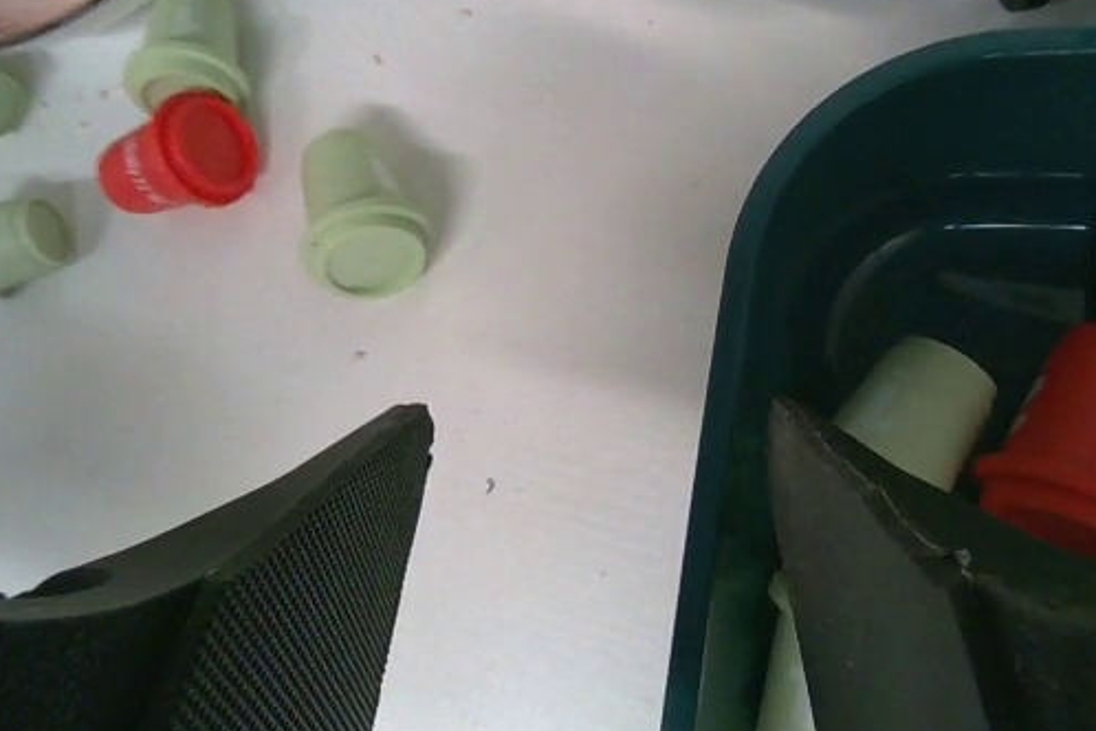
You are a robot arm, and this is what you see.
For my lab report, what is the width of the red pod located at 192,155? 1.3 inches.
Give the true size of the red pod located at 192,155 along its longest axis. 1.9 inches.
What's the distance from my viewpoint to the red pod located at 192,155? 10.2 inches.
Estimate, in the real 3D scene, the distance from the dark teal plastic storage basket located at 967,170 to the red pod located at 192,155. 8.5 inches.
